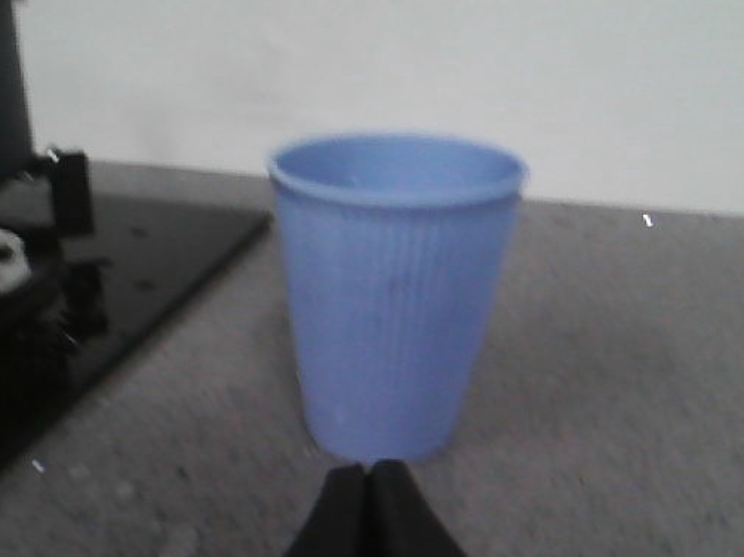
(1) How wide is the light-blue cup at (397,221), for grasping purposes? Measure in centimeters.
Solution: 6.8 cm
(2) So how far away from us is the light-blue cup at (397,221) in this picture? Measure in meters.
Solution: 0.202 m
